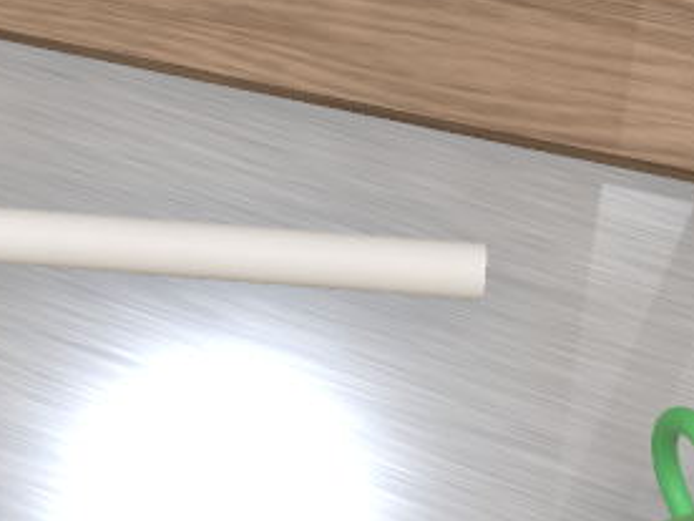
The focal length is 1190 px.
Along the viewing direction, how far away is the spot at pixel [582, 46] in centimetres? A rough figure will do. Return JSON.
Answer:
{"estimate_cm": 55}
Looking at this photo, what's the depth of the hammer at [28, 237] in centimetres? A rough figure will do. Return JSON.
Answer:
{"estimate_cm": 51}
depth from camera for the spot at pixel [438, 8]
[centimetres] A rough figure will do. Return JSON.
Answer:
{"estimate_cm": 56}
